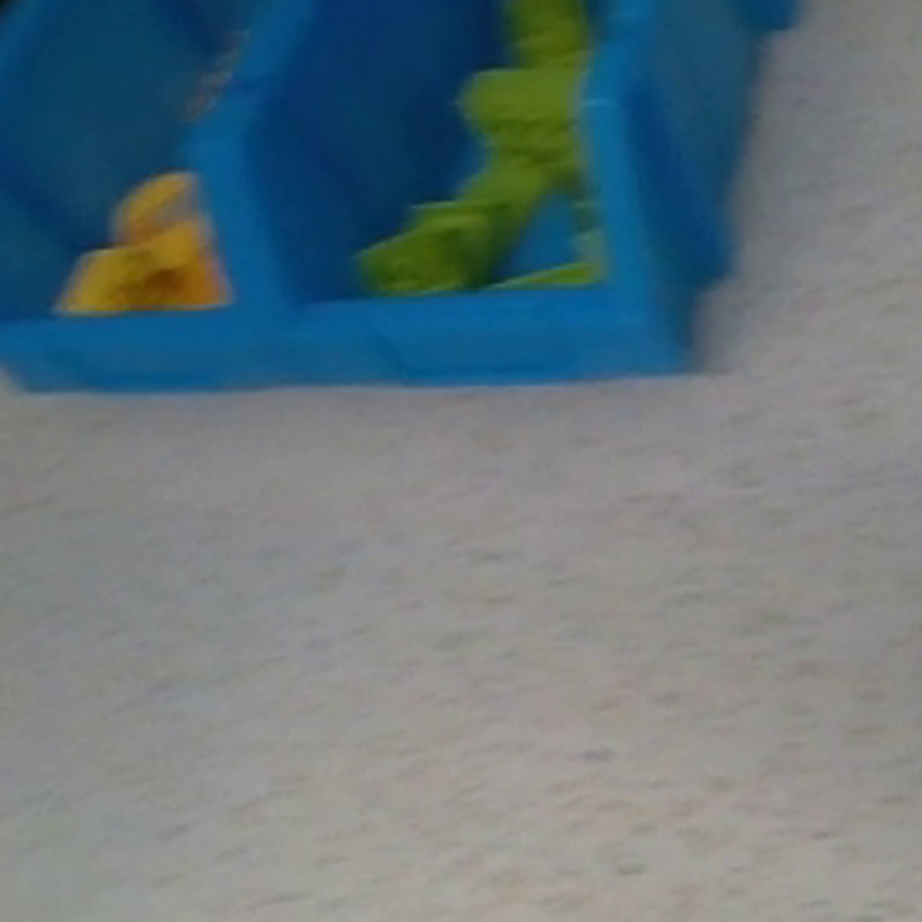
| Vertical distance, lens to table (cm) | 35.4 |
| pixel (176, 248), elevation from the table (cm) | 3.7 |
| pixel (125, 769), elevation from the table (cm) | 0.0 |
